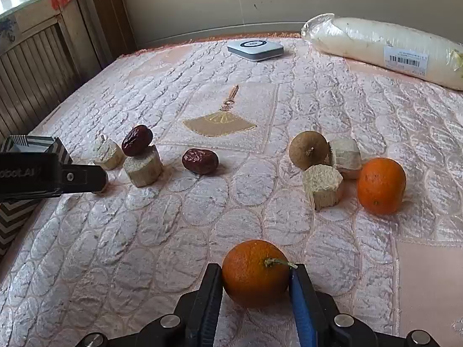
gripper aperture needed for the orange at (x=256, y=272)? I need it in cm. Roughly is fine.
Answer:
approx. 3 cm
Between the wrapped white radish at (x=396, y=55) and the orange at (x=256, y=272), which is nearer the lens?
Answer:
the orange
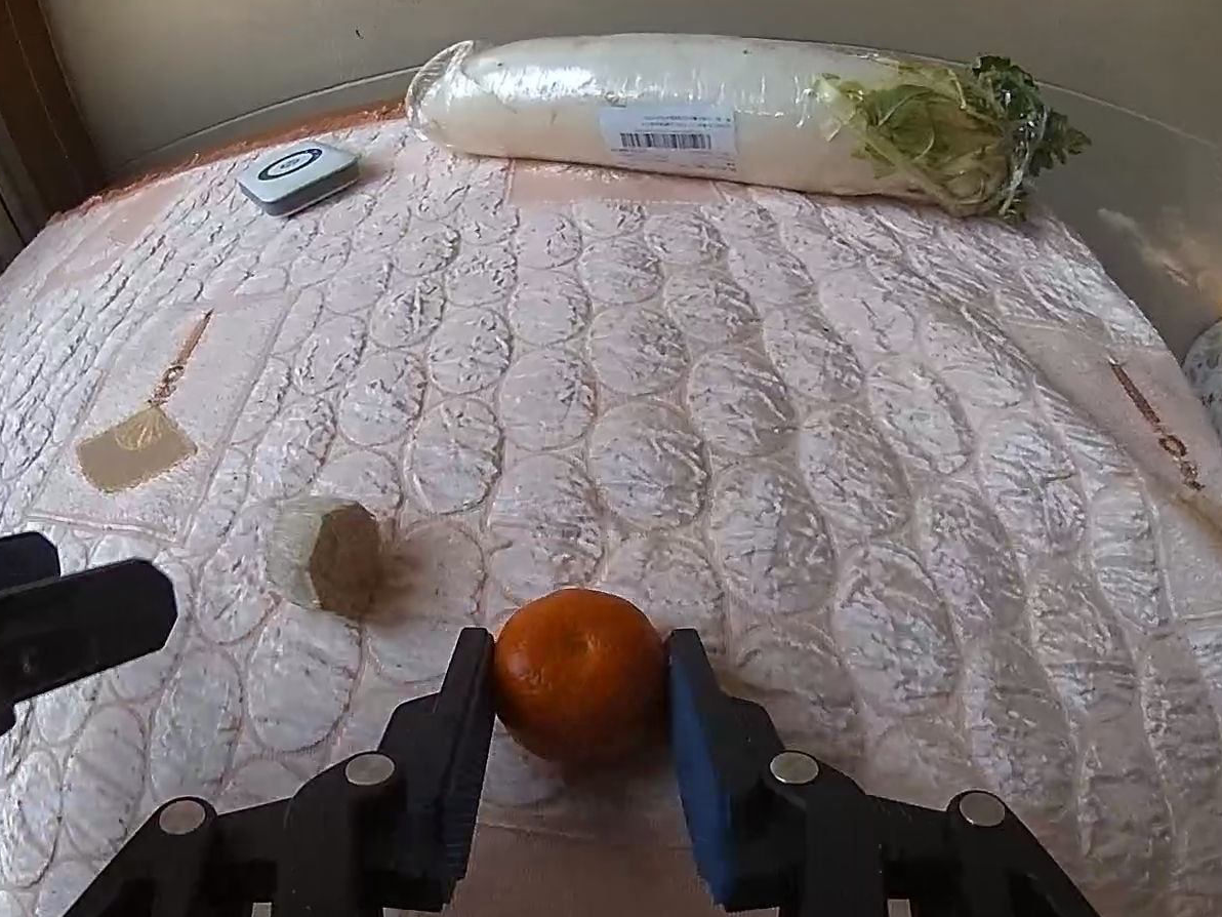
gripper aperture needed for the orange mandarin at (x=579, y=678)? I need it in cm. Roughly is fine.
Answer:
approx. 3 cm
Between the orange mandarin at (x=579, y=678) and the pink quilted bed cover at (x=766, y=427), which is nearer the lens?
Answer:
the orange mandarin
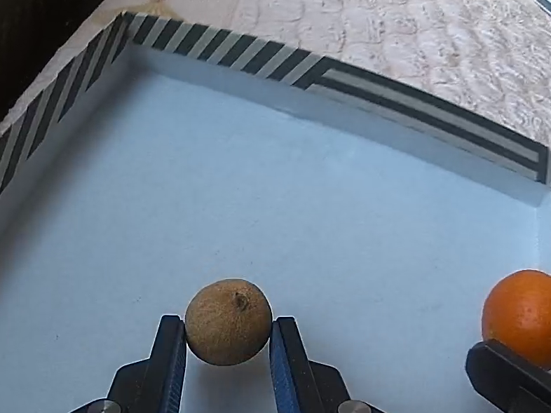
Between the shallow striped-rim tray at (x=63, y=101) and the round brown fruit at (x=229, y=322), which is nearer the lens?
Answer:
the round brown fruit
